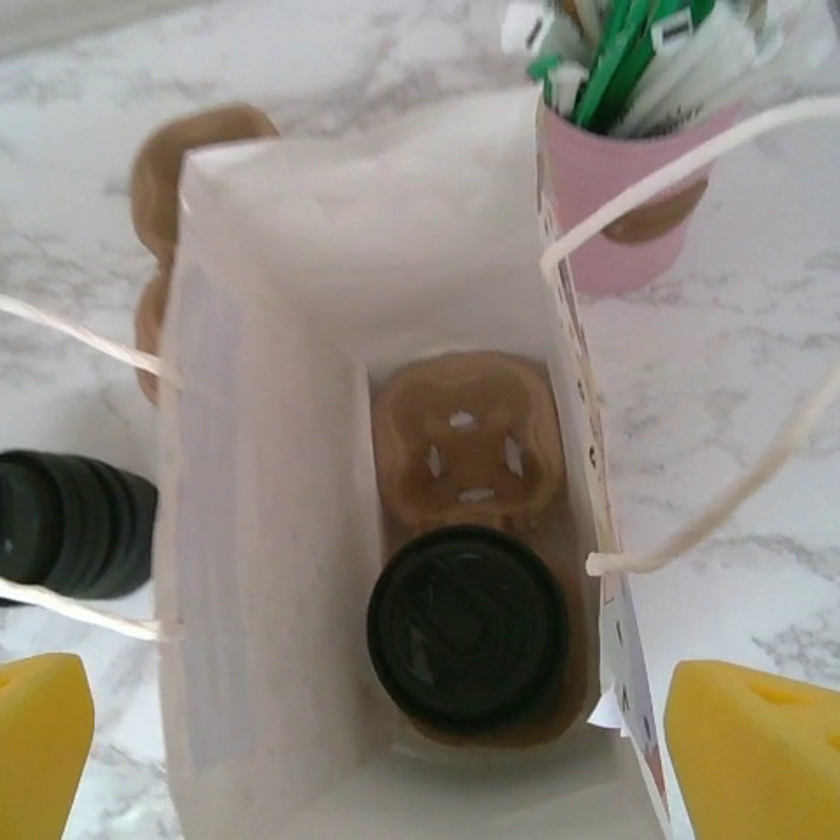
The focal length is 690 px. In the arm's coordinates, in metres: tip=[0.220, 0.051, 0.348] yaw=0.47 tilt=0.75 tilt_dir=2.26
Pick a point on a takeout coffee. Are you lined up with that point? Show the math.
Takeout coffee: at (464, 627)
Where the gripper would land if lowered straight down: (479, 658)
Offset right in the picture ≈ -0.006 m
Offset up in the picture ≈ 0.012 m
Picture right, in the arm's axes = (cos(yaw), sin(yaw)) = (cos(0.47), sin(0.47)) = (0.892, 0.453)
Picture up, in the arm's axes = (-sin(yaw), cos(yaw)) = (-0.453, 0.892)
Move = offset right × picture right + offset up × picture up = -0.006 × (0.892, 0.453) + 0.012 × (-0.453, 0.892) = (-0.011, 0.008) m
New position = tip + move = (0.220, 0.051) + (-0.011, 0.008) = (0.209, 0.059) m
Distance to move = √((-0.011)² + 0.008²) = 0.014 m
Lined up (within 0.02 m)? 0.014 < 0.02, so yes
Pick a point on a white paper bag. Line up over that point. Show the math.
White paper bag: at (261, 436)
Where the gripper would land if lowered straight down: (479, 658)
Offset right in the picture ≈ -0.076 m
Offset up in the picture ≈ 0.081 m
Picture right, in the arm's axes = (cos(yaw), sin(yaw)) = (cos(0.47), sin(0.47)) = (0.892, 0.453)
Picture up, in the arm's axes = (-sin(yaw), cos(yaw)) = (-0.453, 0.892)
Move = offset right × picture right + offset up × picture up = -0.076 × (0.892, 0.453) + 0.081 × (-0.453, 0.892) = (-0.104, 0.038) m
New position = tip + move = (0.220, 0.051) + (-0.104, 0.038) = (0.116, 0.089) m
Distance to move = √((-0.104)² + 0.038²) = 0.111 m
Lined up before moving (within 0.02 m)? 0.111 ≥ 0.02, so no
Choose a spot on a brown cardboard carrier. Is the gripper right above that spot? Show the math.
Brown cardboard carrier: at (464, 450)
Where the gripper would land if lowered straight down: (479, 658)
Offset right in the picture ≈ -0.014 m
Offset up in the picture ≈ 0.124 m
Picture right, in the arm's axes = (cos(yaw), sin(yaw)) = (cos(0.47), sin(0.47)) = (0.892, 0.453)
Picture up, in the arm's axes = (-sin(yaw), cos(yaw)) = (-0.453, 0.892)
Move = offset right × picture right + offset up × picture up = -0.014 × (0.892, 0.453) + 0.124 × (-0.453, 0.892) = (-0.069, 0.104) m
New position = tip + move = (0.220, 0.051) + (-0.069, 0.104) = (0.151, 0.155) m
Distance to move = √((-0.069)² + 0.104²) = 0.125 m
Lined up (within 0.02 m)? 0.125 ≥ 0.02, so no
